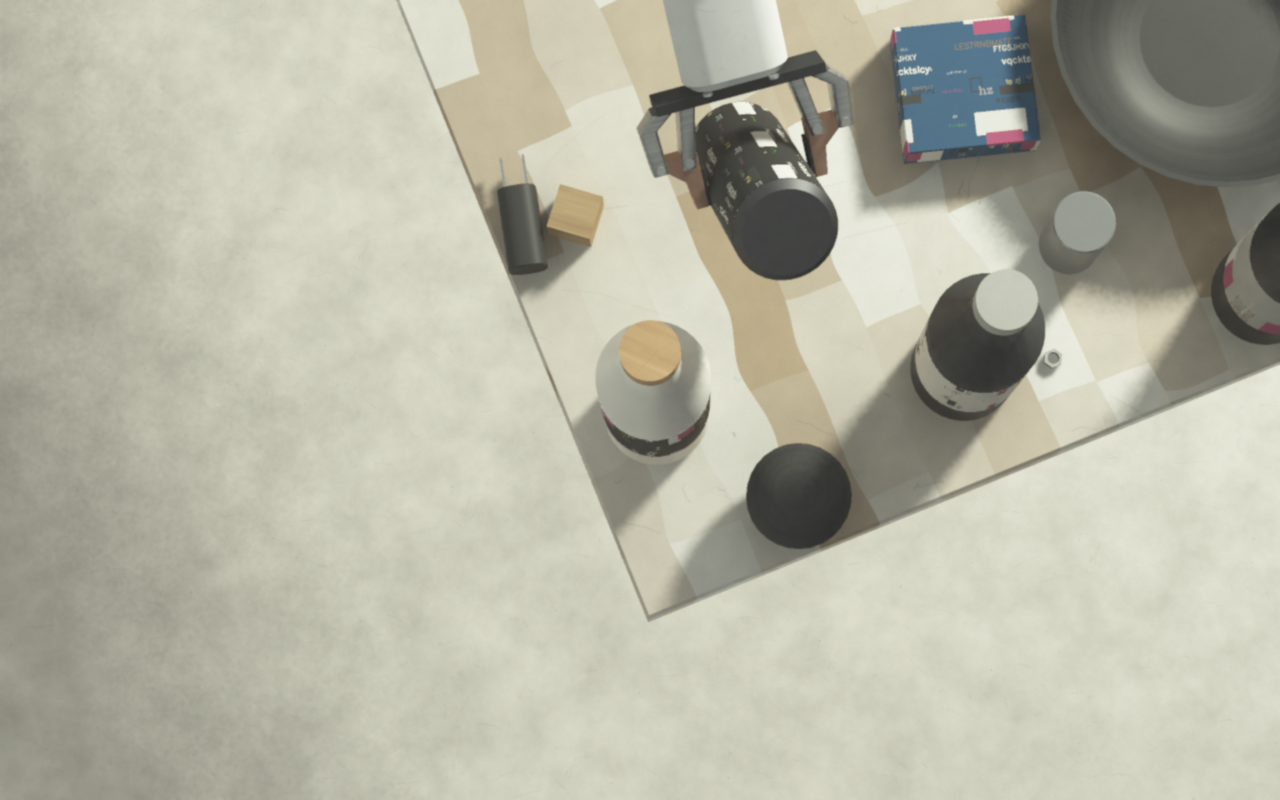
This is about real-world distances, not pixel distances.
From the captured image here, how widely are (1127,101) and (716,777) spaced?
0.973 metres

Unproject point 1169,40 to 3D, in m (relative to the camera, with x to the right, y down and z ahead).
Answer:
(0.303, -0.206, 1.625)

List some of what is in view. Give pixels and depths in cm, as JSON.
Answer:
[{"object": "bottle", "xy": [978, 344], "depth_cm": 143.0}, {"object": "cylinder", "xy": [1077, 232], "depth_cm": 154.8}]

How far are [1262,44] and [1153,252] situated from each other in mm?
136

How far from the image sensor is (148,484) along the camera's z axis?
8.102 ft

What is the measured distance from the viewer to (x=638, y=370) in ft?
4.516

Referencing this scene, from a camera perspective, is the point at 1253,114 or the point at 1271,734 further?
the point at 1271,734

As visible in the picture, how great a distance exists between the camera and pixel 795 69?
4.626 ft

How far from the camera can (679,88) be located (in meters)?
1.422

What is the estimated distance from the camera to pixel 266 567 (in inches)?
96.76

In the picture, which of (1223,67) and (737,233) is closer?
(737,233)

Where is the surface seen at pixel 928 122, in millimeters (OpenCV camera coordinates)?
(162, -156, 1598)

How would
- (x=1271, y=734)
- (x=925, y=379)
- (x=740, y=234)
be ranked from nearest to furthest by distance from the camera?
(x=740, y=234) < (x=925, y=379) < (x=1271, y=734)

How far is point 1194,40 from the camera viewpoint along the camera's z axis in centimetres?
162.5

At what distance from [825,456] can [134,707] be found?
3.491 feet

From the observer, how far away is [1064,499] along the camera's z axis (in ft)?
8.041

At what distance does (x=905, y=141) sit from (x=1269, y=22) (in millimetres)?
224

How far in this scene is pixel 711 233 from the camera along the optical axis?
1620mm
